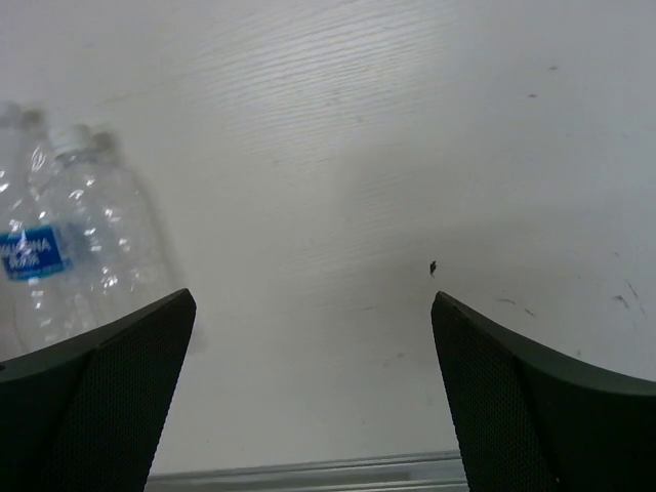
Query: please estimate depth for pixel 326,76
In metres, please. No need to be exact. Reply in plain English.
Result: Relative to the camera, pixel 326,76 sits at a depth of 0.31m.
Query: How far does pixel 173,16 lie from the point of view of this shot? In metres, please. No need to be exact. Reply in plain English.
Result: From the viewpoint of this photo, pixel 173,16 is 0.32m away.
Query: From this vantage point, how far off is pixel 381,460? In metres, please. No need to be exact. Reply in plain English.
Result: Along the camera's viewing axis, pixel 381,460 is 0.40m out.
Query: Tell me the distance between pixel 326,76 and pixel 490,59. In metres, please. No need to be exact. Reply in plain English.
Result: Pixel 326,76 and pixel 490,59 sit about 0.12m from each other.
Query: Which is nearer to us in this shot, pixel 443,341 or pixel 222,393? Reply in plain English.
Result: Of pixel 443,341 and pixel 222,393, the one in front from the camera's view is pixel 443,341.
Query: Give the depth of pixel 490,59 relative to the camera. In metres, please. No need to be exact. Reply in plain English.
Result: Relative to the camera, pixel 490,59 sits at a depth of 0.29m.
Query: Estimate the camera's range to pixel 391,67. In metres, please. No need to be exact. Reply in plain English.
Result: From the lens, pixel 391,67 is about 0.30m away.
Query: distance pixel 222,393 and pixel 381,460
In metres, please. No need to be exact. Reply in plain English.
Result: The vector from pixel 222,393 to pixel 381,460 has a length of 0.17m.
